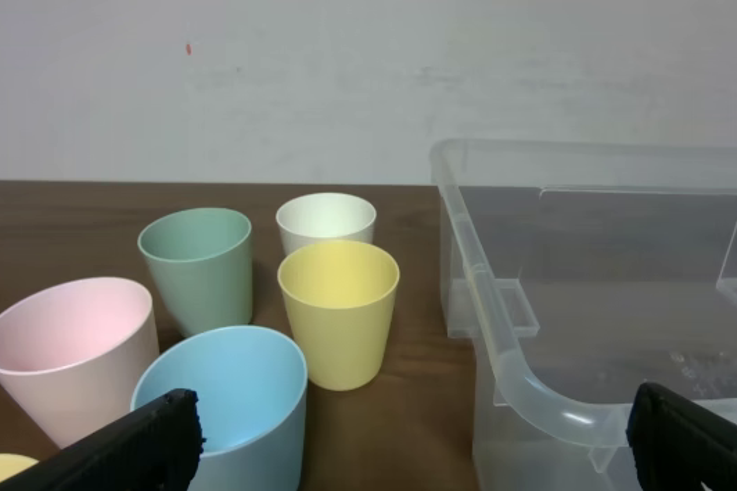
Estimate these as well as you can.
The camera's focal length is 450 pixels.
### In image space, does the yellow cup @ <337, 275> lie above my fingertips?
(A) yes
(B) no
(A)

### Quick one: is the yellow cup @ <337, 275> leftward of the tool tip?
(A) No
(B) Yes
(B)

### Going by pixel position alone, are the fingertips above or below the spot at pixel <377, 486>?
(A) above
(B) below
(A)

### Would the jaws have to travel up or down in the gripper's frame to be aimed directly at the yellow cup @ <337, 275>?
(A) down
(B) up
(A)

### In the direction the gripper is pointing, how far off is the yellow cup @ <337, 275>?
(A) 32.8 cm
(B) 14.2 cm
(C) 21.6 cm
(C)

